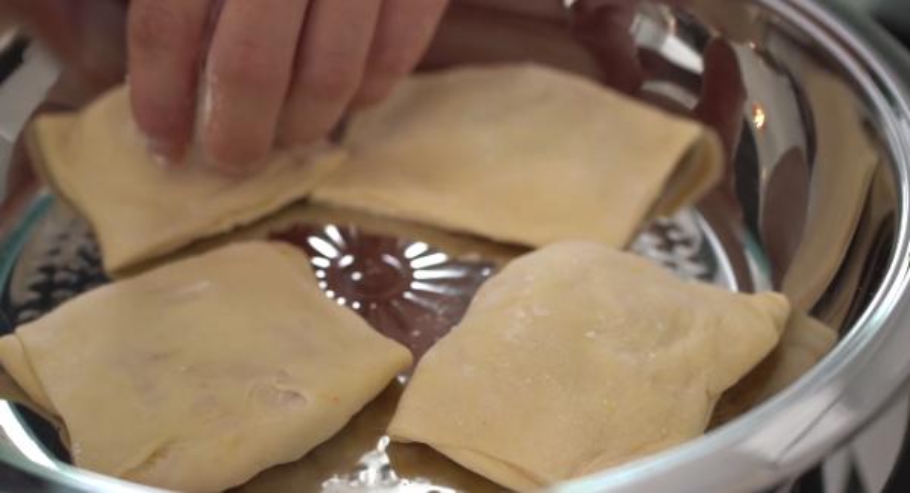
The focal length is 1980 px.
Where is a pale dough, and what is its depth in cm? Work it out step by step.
Location: (520, 158)
Opposite edges: (351, 152), (721, 164)
Apparent size = √((721 - 351)² + (164 - 152)²) = 370 px
Real size ≈ 10.5 cm
Depth = focal length × real size / apparent size = 1980 × 10.5 / 370 = 56.2 cm
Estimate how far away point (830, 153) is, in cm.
53.2
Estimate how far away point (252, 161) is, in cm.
54.8
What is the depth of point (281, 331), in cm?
49.6
